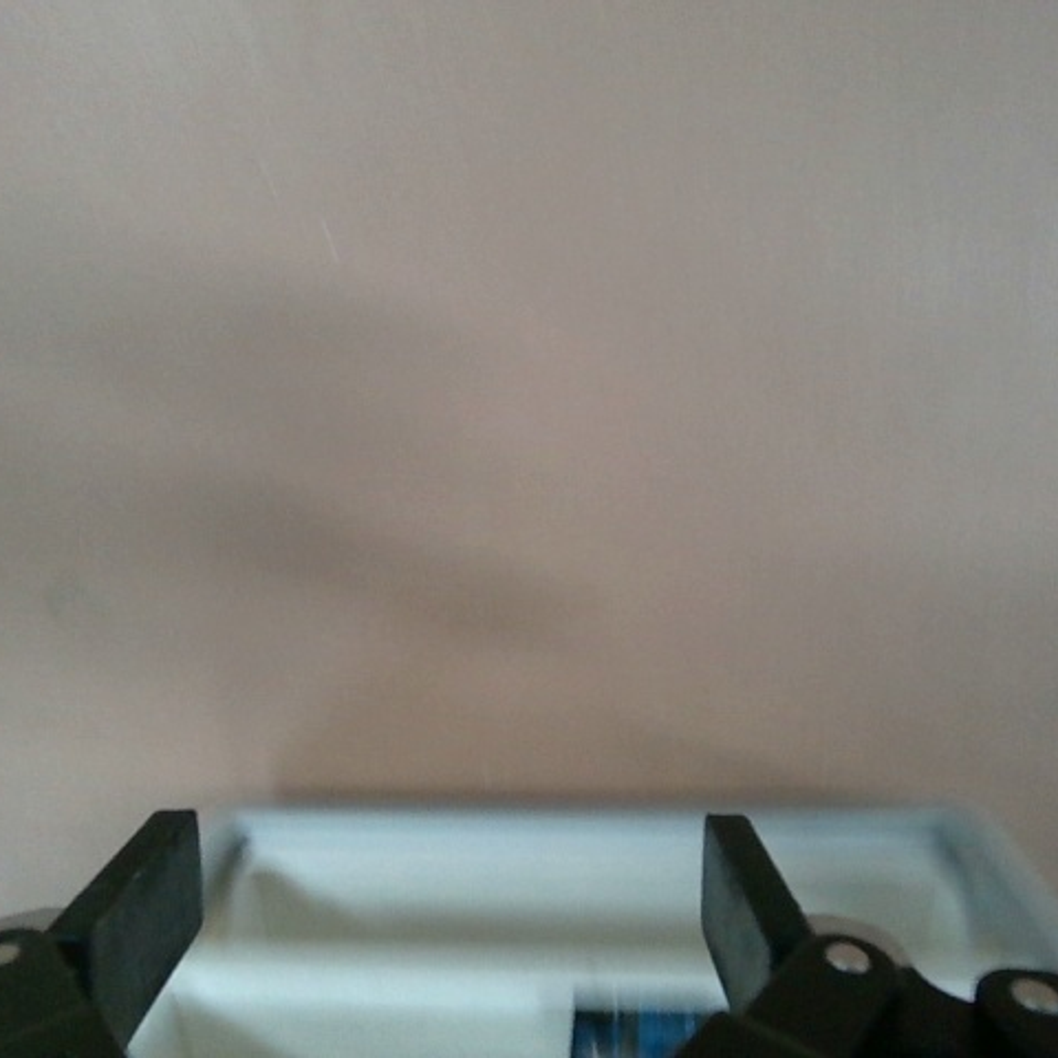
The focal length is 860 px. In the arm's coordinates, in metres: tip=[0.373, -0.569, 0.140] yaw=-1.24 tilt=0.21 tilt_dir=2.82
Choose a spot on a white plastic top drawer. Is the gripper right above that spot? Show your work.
White plastic top drawer: pixel (585, 902)
Spot straight below the gripper: (528, 608)
Offset right in the picture ≈ 0.022 m
Offset up in the picture ≈ -0.104 m
Picture right, in the arm's axes = (cos(yaw), sin(yaw)) = (cos(-1.24), sin(-1.24)) = (0.325, -0.946)
Picture up, in the arm's axes = (-sin(yaw), cos(yaw)) = (0.946, 0.325)
Move = offset right × picture right + offset up × picture up = 0.022 × (0.325, -0.946) + (-0.104) × (0.946, 0.325) = (-0.091, -0.055) m
Target = tip + move = (0.373, -0.569) + (-0.091, -0.055) = (0.282, -0.624) m
Distance to move = √((-0.091)² + (-0.055)²) = 0.106 m
Lined up (within 0.02 m)? 0.106 ≥ 0.02, so no
